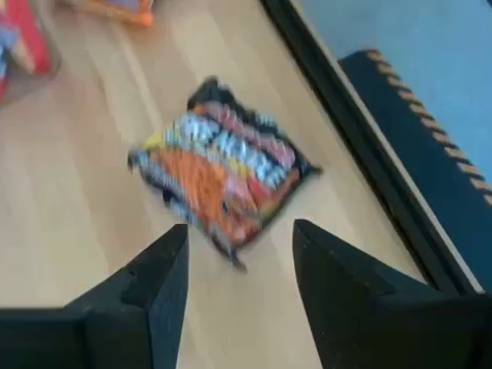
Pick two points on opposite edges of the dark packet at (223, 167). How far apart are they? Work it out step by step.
Actual span ~ 12.1 cm
Edge pixels: (172, 122), (277, 214)
Span in the image = sqrt((277 - 172)**2 + (214 - 122)**2) = 140 px
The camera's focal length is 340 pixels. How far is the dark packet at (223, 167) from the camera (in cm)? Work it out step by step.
Depth = focal length * actual span / span in the image = 340 * 12.1 / 140 = 29.4 cm
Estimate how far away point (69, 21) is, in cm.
37.0
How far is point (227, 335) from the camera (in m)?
0.27
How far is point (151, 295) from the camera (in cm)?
6.3
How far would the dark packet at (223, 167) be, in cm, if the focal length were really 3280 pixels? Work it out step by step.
Depth = focal length * actual span / span in the image = 3280 * 12.1 / 140 = 283.5 cm
